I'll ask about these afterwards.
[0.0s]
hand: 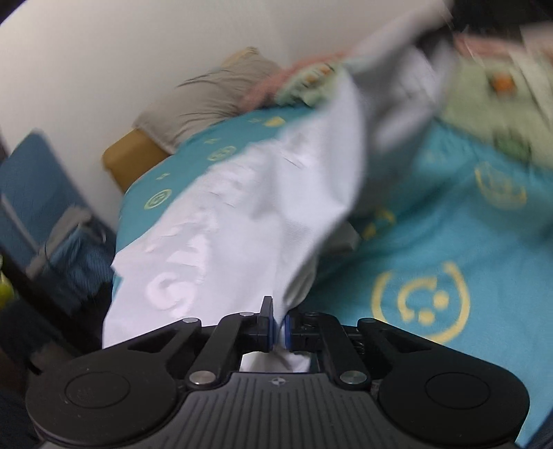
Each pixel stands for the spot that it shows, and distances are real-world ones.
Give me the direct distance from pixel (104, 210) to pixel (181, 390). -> 131.8 cm
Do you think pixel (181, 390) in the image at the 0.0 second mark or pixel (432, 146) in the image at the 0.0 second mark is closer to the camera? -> pixel (181, 390) in the image at the 0.0 second mark
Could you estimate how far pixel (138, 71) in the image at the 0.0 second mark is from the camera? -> 86.6 cm
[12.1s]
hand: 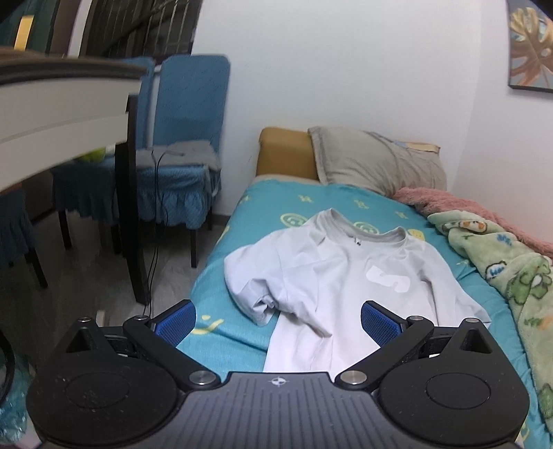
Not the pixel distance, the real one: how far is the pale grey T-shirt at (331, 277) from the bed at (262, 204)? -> 36.1 cm
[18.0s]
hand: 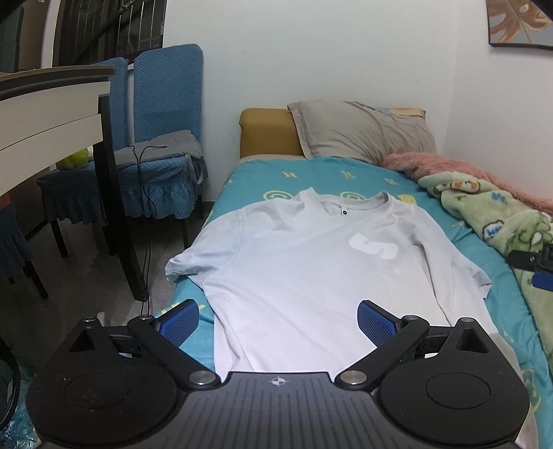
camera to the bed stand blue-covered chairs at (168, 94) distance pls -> 99.9 cm
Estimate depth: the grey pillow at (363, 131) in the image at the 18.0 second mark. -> 94.6 cm
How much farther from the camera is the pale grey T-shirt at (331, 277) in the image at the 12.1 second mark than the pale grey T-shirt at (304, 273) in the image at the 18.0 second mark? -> 6.6 cm
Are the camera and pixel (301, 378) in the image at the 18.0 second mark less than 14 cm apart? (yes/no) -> yes
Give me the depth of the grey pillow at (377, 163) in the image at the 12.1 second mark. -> 98.7 cm
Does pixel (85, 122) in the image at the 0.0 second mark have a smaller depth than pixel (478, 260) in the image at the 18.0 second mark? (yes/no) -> no
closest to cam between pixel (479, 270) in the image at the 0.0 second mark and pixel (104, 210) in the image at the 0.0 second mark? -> pixel (479, 270) in the image at the 0.0 second mark
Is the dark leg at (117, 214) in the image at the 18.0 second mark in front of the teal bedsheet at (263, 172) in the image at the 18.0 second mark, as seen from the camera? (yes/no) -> yes
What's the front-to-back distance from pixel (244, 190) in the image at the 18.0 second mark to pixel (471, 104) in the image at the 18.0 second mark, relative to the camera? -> 22.2 cm
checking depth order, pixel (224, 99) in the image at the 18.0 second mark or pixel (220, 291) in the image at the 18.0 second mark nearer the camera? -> pixel (220, 291) in the image at the 18.0 second mark
